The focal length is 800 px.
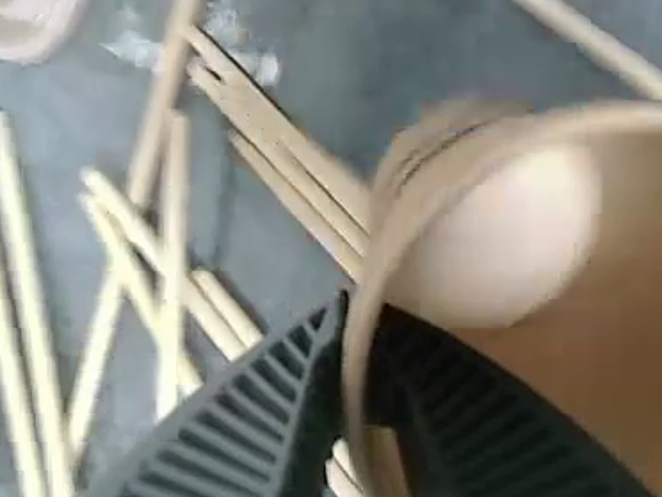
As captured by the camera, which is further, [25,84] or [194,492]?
[25,84]

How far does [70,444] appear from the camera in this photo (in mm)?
253

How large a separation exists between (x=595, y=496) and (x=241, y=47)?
0.176m

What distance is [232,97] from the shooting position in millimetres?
232

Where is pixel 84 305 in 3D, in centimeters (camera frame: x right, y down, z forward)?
(-7.2, 1.6, 25.0)

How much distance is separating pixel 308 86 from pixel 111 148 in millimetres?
63

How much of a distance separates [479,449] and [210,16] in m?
0.172

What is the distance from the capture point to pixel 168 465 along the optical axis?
0.096 metres

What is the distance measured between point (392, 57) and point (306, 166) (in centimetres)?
3.9

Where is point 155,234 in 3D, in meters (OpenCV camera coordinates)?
(-0.051, -0.004, 0.242)

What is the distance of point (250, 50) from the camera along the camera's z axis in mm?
230

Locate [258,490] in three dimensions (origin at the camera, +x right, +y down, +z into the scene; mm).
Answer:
(-8, 26, 91)

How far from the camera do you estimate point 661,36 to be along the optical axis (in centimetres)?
19.7

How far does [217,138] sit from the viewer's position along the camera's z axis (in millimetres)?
235

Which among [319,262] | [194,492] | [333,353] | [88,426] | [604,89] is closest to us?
[194,492]

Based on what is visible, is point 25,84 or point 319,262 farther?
point 25,84

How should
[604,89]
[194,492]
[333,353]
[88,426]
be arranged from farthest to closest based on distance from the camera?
1. [88,426]
2. [604,89]
3. [333,353]
4. [194,492]

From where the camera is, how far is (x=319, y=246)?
0.228 meters

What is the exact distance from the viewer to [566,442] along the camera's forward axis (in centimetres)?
9.5

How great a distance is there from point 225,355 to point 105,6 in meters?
0.108

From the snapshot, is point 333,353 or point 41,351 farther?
point 41,351

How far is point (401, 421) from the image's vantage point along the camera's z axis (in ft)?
0.369
